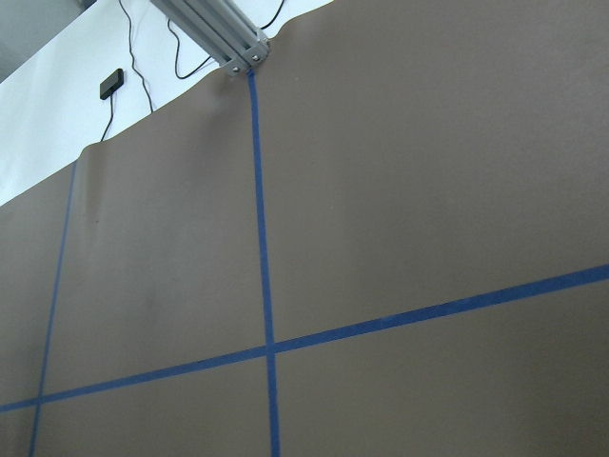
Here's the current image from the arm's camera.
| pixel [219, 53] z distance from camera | 0.562 m |
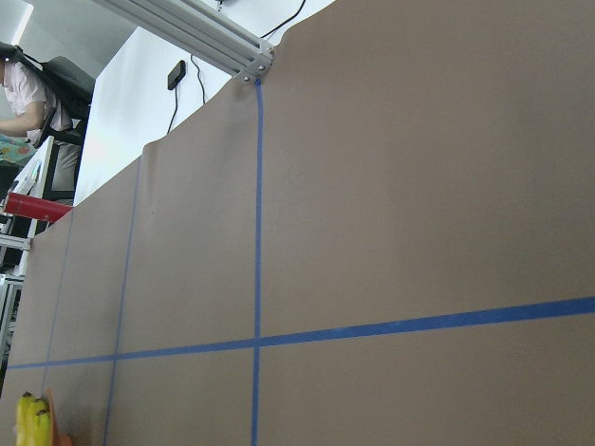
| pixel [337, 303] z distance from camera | 0.434 m |
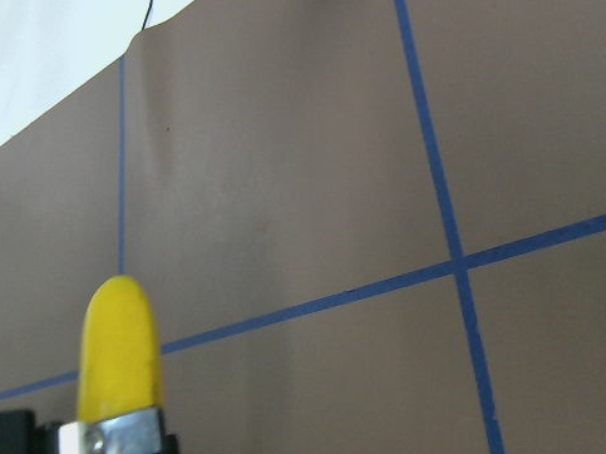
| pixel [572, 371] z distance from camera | 0.356 m |
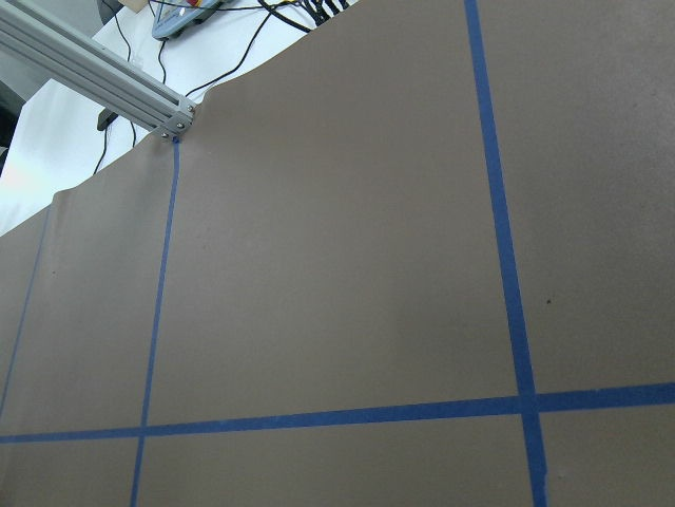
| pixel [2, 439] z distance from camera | 0.706 m |
